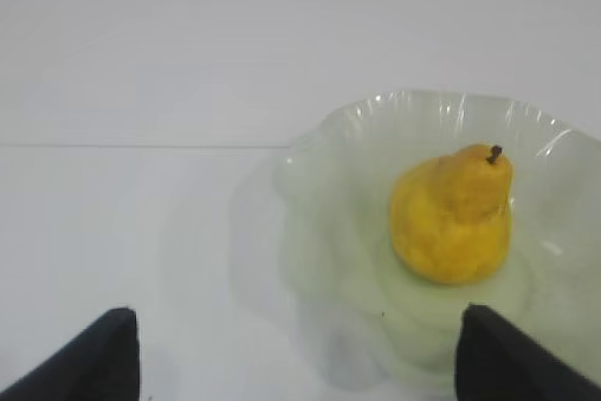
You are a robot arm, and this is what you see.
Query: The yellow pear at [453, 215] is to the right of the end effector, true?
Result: Yep.
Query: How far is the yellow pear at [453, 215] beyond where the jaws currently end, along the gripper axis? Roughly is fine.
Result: ~18 cm.
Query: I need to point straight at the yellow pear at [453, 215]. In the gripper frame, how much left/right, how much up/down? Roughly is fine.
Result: 8 cm right, 5 cm down.
